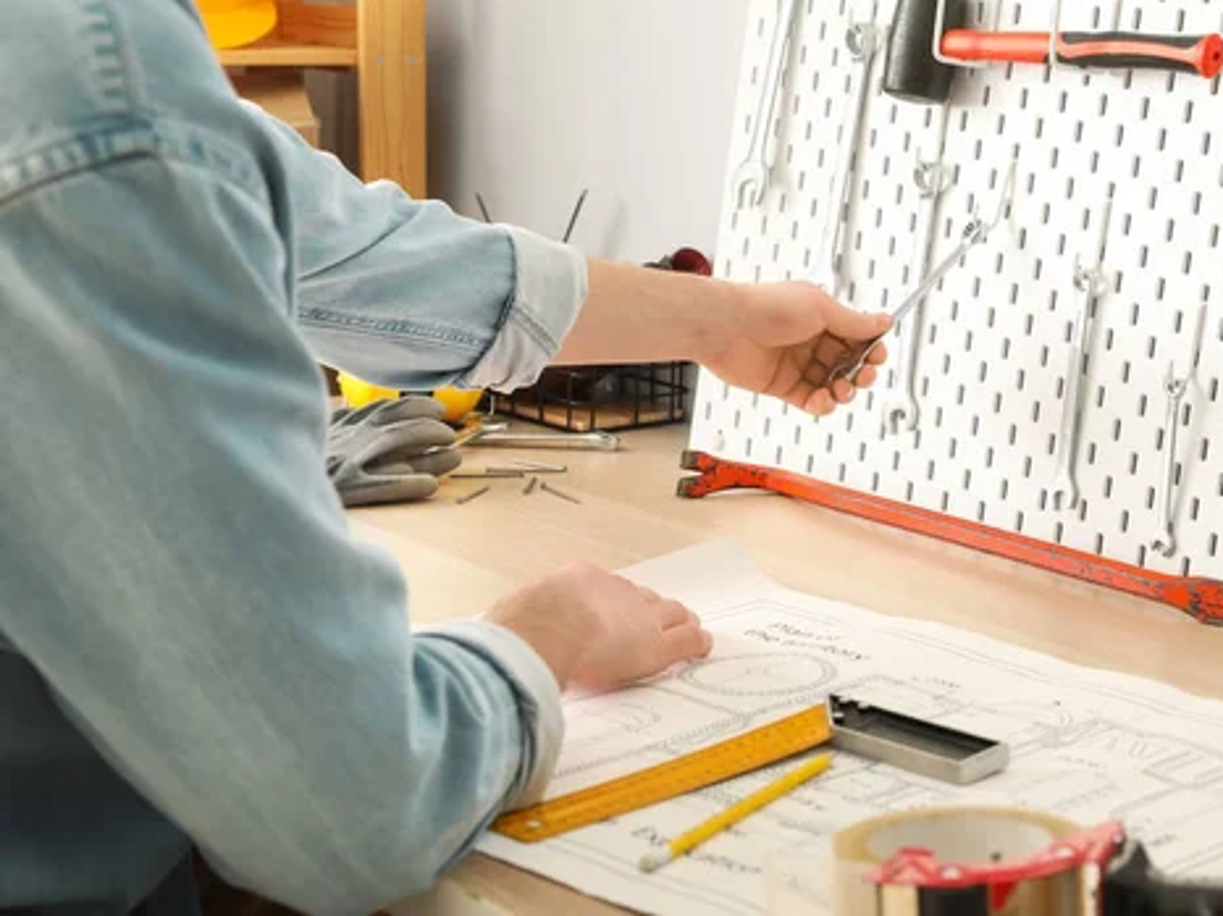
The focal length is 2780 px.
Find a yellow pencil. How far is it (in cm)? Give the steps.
Pixel: (736, 814)
Opposite edges: (641, 867), (830, 757)
Span in the image = √((830 − 641)² + (867 − 757)²) = 219 px
Actual span ≈ 11.3 cm
Distance = focal length × actual span ÷ span in the image = 2780 × 11.3 ÷ 219 = 143.4 cm
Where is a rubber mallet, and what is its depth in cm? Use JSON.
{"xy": [1019, 48], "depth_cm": 190.9}
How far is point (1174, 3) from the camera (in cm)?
185.3
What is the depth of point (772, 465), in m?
2.091
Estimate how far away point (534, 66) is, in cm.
253.8
